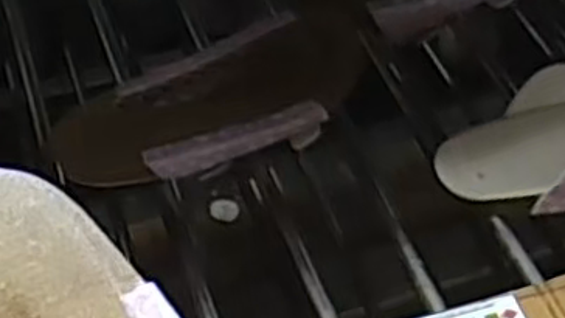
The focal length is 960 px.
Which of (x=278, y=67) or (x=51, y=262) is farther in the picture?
(x=278, y=67)

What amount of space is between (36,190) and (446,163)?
0.395 metres

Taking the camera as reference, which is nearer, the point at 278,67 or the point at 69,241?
the point at 69,241

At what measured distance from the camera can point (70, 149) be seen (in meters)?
0.640

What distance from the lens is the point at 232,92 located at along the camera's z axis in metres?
0.652

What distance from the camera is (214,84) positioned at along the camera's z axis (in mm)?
659

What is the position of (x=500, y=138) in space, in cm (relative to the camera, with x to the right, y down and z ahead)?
(14.3, -1.3, 62.6)

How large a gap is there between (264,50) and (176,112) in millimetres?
77

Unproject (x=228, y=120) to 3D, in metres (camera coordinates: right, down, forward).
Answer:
(-0.035, -0.025, 0.640)

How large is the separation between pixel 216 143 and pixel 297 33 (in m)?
0.103

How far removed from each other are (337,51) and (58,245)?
1.470 feet

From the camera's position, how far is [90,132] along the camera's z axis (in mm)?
642

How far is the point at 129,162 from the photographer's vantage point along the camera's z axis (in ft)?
2.067

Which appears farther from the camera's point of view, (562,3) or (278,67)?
(562,3)

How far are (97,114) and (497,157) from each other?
0.265 m

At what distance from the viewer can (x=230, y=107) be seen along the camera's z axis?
64.5 centimetres

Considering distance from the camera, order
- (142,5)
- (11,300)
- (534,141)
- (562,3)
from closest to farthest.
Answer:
1. (11,300)
2. (534,141)
3. (562,3)
4. (142,5)

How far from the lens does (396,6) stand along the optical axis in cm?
72.7

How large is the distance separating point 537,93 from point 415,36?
15.0 centimetres

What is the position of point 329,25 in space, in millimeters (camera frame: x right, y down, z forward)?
(34, -95, 689)

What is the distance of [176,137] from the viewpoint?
63.3 cm

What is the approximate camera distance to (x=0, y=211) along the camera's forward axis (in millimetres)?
262

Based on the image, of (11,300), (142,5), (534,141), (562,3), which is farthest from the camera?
(142,5)
